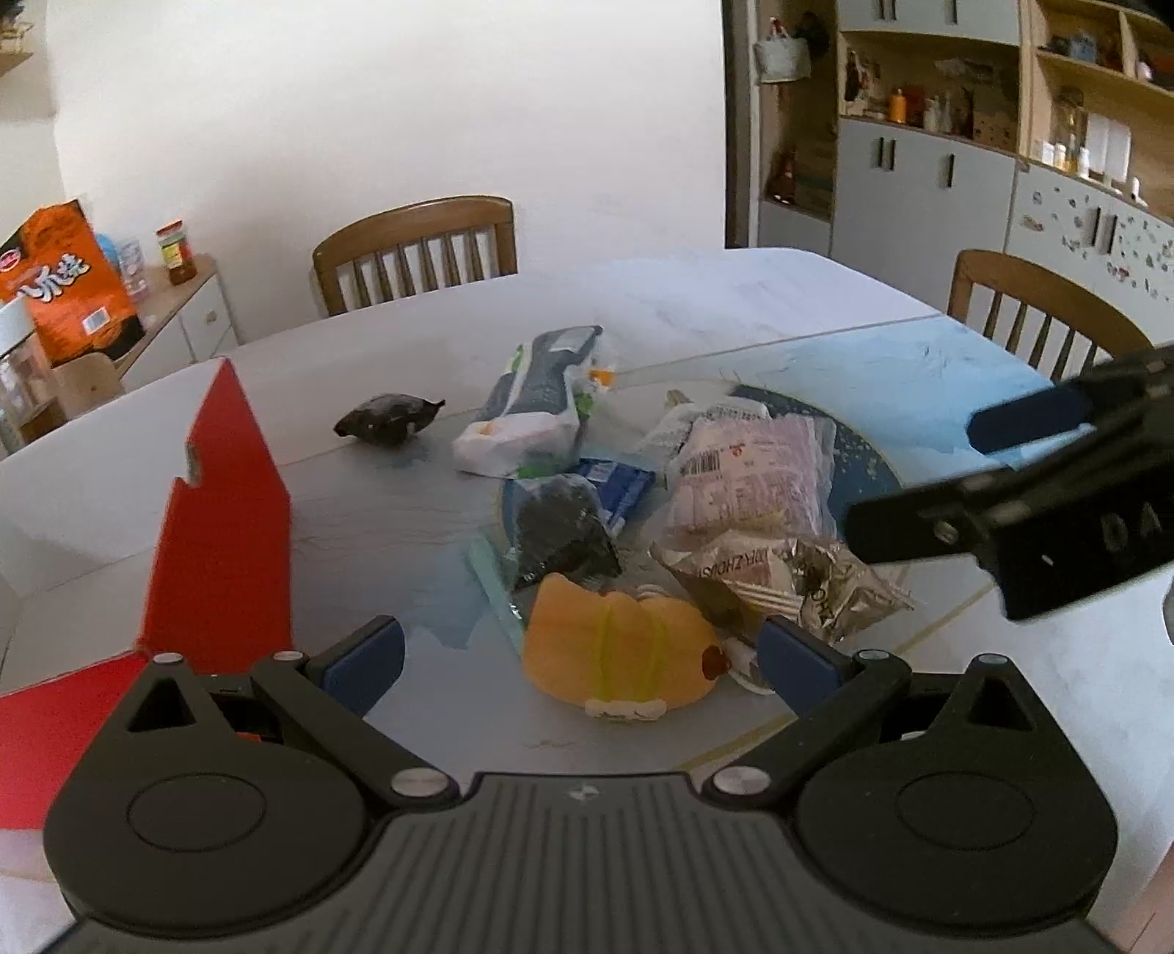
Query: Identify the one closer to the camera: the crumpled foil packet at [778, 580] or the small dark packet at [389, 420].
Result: crumpled foil packet
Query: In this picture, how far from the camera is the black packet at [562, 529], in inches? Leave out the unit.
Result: 9.6
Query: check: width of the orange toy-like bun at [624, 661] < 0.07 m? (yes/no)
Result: yes
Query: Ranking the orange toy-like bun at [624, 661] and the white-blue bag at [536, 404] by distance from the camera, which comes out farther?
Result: white-blue bag
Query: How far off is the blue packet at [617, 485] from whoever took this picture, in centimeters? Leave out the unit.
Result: 29.9
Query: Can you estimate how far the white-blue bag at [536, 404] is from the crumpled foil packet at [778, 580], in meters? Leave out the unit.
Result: 0.167
